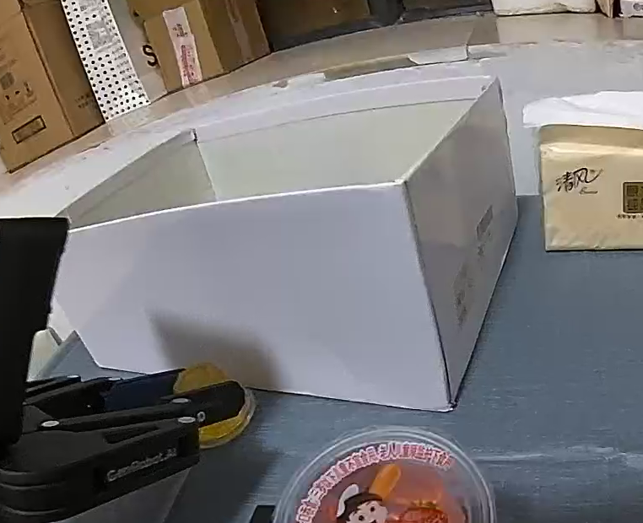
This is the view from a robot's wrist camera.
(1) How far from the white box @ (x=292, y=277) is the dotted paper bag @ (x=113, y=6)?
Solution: 81.4 centimeters
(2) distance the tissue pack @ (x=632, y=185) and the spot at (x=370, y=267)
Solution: 20.4 centimeters
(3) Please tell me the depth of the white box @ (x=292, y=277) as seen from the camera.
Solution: 23.2 centimeters
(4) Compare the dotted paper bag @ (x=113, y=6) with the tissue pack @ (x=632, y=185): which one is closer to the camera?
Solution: The tissue pack
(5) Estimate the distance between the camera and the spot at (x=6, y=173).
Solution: 93.1 centimeters
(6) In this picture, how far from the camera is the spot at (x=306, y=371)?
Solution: 26.6 centimeters
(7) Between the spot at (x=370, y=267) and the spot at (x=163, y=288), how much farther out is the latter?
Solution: 6.8 centimeters
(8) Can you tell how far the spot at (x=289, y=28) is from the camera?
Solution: 103.1 centimeters
